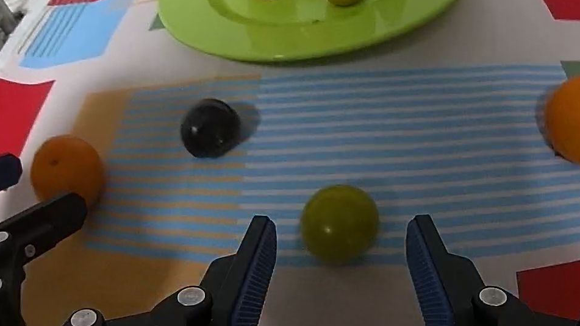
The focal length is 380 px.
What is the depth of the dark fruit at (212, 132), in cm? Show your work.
Real size ≈ 2.6 cm
Endpoints: (189, 109), (230, 149)
Size in pixels = √((230 − 189)² + (149 − 109)²) = 57 px
Depth = focal length × real size ÷ size in pixels = 380 × 2.6 ÷ 57 = 17.3 cm
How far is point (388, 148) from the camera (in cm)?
16.5
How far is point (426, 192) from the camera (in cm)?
15.1
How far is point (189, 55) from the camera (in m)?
0.217
